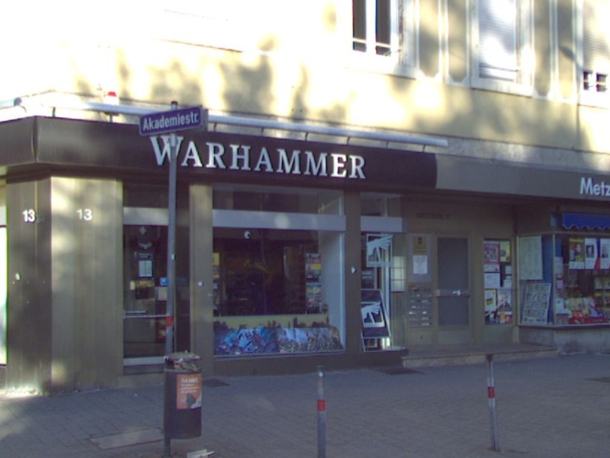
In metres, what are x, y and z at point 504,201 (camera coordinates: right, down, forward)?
(3.74, -0.49, 14.91)

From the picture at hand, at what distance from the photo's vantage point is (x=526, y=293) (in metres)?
16.3

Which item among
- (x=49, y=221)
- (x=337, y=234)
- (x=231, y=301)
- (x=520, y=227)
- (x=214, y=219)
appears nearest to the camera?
(x=49, y=221)

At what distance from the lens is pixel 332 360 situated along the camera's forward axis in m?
12.6

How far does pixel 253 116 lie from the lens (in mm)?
12249

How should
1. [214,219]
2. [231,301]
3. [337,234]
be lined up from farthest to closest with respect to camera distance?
[231,301] > [337,234] > [214,219]

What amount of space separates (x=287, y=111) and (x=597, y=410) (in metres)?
6.23

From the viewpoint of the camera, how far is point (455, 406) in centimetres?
988

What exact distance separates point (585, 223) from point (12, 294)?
10.8m

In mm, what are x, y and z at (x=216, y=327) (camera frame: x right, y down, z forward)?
(-1365, 1483, 12034)

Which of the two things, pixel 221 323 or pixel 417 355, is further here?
pixel 417 355

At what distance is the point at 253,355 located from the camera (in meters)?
12.0

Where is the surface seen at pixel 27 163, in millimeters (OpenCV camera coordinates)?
(-3575, -813, 10016)

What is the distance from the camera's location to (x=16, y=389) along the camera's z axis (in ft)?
34.8

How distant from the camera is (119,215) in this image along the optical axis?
436 inches

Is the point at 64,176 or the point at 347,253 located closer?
the point at 64,176

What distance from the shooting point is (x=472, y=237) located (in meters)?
15.6

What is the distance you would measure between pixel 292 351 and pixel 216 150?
11.0 ft

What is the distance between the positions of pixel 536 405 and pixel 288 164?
4.79 meters

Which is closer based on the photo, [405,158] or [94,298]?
[94,298]

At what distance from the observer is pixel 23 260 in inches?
426

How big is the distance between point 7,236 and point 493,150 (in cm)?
875

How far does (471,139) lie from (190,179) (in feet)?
18.6
